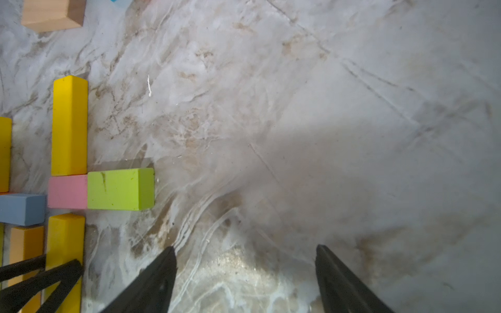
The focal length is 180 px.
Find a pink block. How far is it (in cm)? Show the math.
Location: (66, 187)
Endpoints: (67, 176), (67, 208)
Span in the image = 208 − 176 = 32 px
Real span ≈ 2.7 cm
Distance from the camera = focal length × real span ÷ span in the image = 180 × 2.7 ÷ 32 = 15.2 cm
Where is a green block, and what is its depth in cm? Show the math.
Location: (120, 189)
Endpoints: (120, 170), (121, 209)
Span in the image = √((121 − 120)² + (209 − 170)²) = 39 px
Real span ≈ 2.9 cm
Distance from the camera = focal length × real span ÷ span in the image = 180 × 2.9 ÷ 39 = 13.4 cm
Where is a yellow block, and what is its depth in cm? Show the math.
Location: (68, 163)
Endpoints: (69, 175), (70, 75)
Span in the image = √((70 − 69)² + (175 − 75)²) = 100 px
Real span ≈ 8.9 cm
Distance from the camera = focal length × real span ÷ span in the image = 180 × 8.9 ÷ 100 = 16.0 cm
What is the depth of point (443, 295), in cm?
8.4
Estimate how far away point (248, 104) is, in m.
0.12
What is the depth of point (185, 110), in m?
0.14
